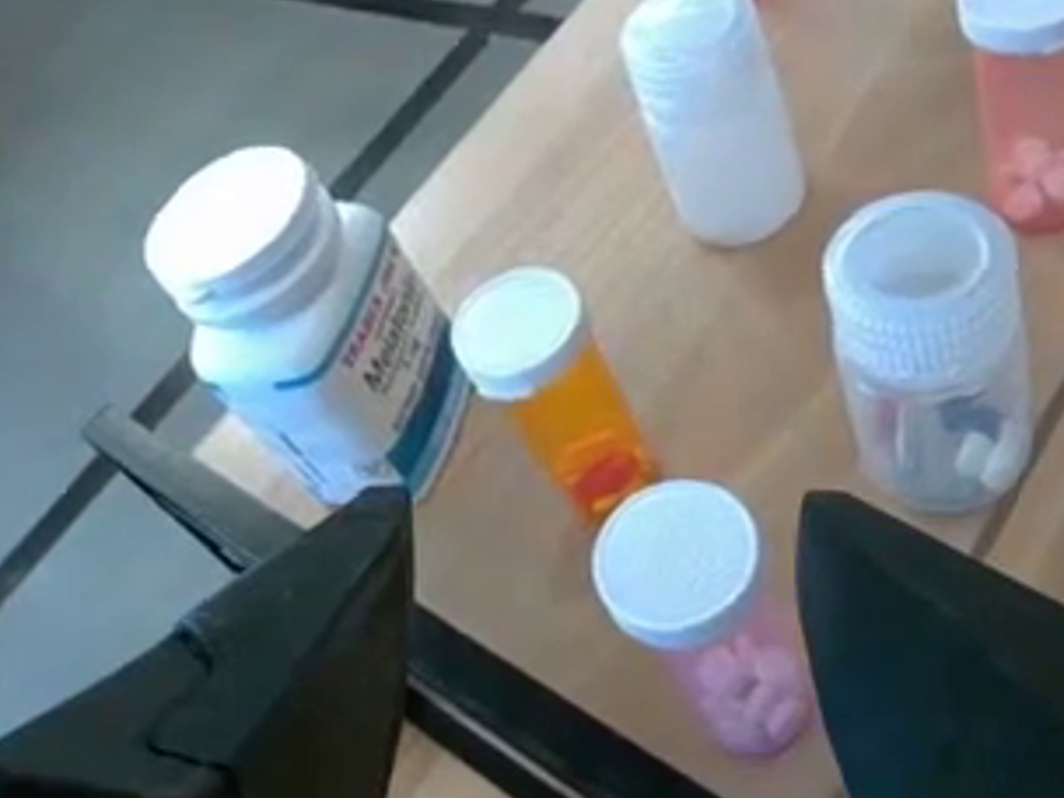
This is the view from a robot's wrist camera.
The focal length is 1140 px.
Which sideways nudge to the large white labelled bottle near (323, 362) is the risky one with the orange vial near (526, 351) nearby, right or left from the camera's view? Answer: right
Suppose a light puff of air blows the orange vial slightly toward the camera's right. Do the orange vial and the large white labelled bottle near (323, 362) end up further apart or closer together? Answer: further apart
